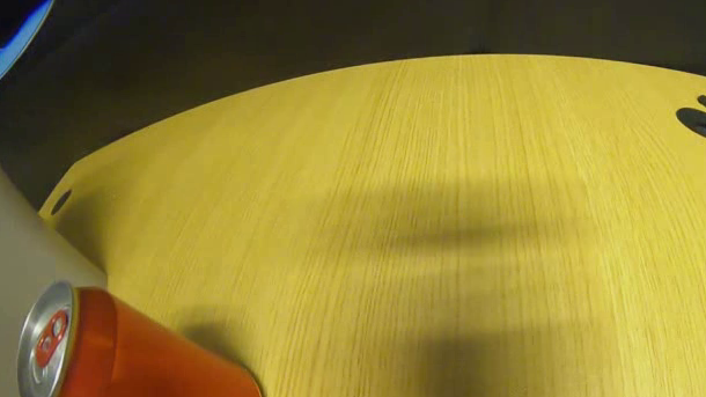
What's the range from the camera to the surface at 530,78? 305 mm
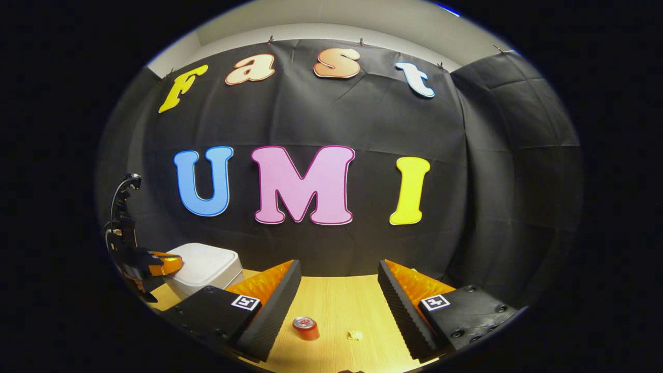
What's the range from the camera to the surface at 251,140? 490 mm
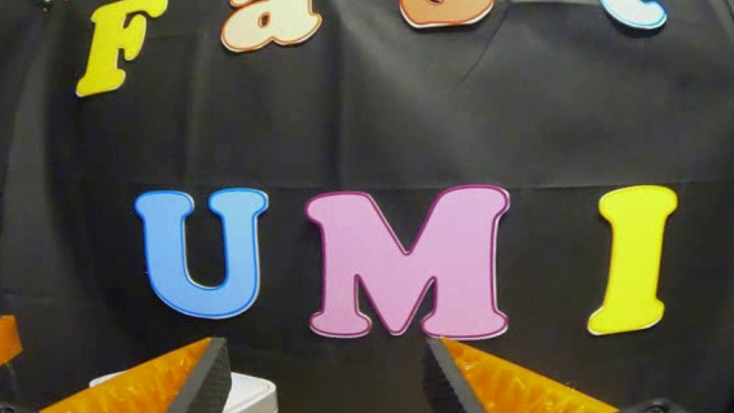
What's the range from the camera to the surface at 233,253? 737 mm
